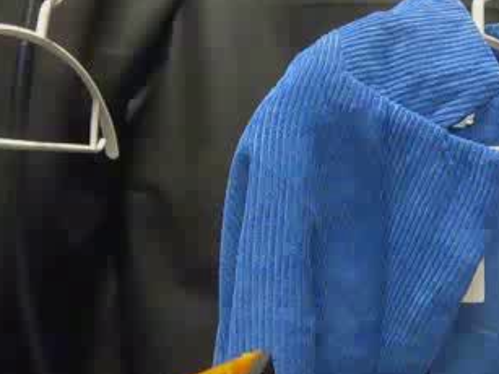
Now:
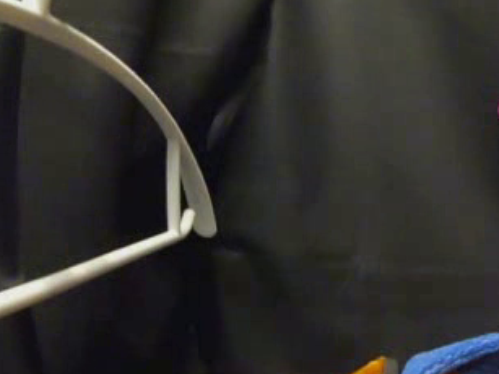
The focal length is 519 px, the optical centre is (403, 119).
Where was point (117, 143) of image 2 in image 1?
[70, 106]
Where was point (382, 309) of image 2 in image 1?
hidden
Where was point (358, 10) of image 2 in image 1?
[233, 27]
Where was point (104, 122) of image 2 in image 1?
[63, 93]
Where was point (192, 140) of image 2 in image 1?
[116, 113]
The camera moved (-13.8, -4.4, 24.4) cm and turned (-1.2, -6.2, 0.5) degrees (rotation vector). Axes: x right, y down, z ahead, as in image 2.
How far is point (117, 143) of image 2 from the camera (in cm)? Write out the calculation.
In image 1: (70, 106)
Lens distortion: too large to triangulate
Estimated depth ~ 30.9 cm
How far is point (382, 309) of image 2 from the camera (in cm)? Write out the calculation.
In image 1: hidden, so can't triangulate
Estimated depth ~ 52.1 cm
